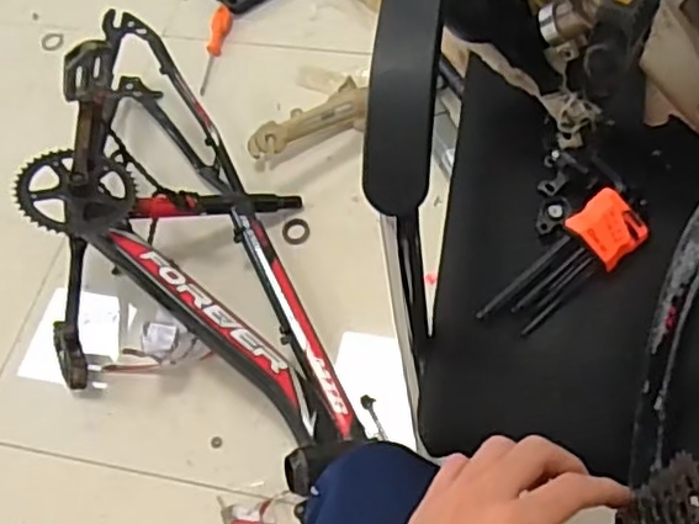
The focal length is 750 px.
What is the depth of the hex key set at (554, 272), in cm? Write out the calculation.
Edges: (482, 320), (626, 198)
Real size: about 16.0 cm
Size in pixels = sqrt((626 - 482)^2 + (320 - 198)^2) = 189 px
Depth = focal length * real size / size in pixels = 750 * 16.0 / 189 = 63.5 cm
